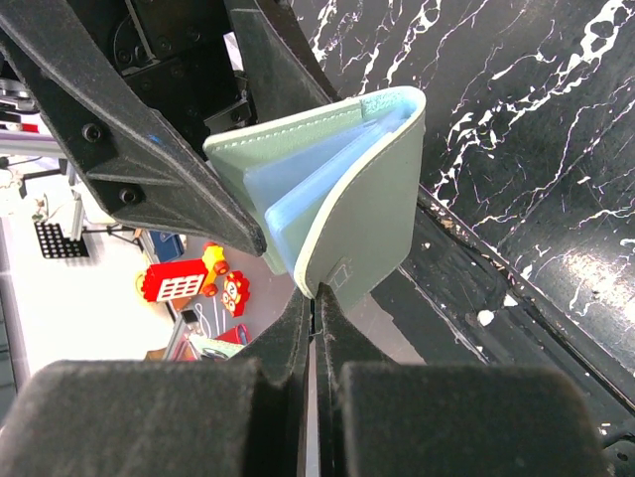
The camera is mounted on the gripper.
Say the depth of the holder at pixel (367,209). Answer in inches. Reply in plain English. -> That's 5.5 inches.
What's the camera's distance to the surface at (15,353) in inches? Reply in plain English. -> That's 78.8 inches.
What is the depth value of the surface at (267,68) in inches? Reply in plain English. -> 6.7 inches.
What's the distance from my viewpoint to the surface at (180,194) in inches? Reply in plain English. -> Looks like 5.6 inches.
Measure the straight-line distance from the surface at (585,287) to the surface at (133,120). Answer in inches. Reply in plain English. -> 13.2 inches or so.
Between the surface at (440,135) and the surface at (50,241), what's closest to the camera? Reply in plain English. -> The surface at (440,135) is nearer the lens.
